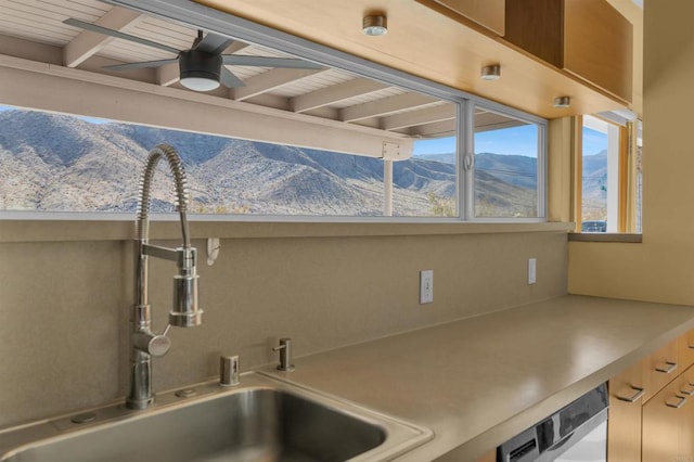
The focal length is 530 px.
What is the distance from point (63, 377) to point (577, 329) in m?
1.59

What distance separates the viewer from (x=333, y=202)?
1750 millimetres

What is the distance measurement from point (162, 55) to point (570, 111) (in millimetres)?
1859

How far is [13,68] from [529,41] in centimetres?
146

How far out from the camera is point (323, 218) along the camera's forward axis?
5.48 feet

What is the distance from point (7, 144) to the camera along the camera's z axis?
1.12 meters

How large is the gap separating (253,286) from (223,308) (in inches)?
3.9

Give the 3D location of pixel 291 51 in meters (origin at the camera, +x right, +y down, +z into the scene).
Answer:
(-0.16, -0.52, 1.55)

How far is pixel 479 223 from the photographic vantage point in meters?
2.05

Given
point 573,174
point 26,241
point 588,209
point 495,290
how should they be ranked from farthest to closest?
point 588,209 → point 573,174 → point 495,290 → point 26,241

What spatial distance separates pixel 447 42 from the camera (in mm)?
1528

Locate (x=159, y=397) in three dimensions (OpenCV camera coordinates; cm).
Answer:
(-41, 36, 117)

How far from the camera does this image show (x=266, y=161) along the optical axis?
159cm

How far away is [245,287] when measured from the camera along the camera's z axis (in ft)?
4.47

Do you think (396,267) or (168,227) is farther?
(396,267)

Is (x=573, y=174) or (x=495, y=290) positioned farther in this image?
(x=573, y=174)

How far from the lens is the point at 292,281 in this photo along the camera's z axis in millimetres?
1469

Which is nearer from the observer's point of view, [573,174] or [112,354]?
[112,354]

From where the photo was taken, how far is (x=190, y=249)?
1.03 m

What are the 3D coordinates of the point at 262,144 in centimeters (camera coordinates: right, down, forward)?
(-25, -25, 158)

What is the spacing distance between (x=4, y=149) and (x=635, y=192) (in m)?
4.24

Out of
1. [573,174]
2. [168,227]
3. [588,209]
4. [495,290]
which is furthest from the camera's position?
[588,209]

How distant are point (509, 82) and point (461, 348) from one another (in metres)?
1.01
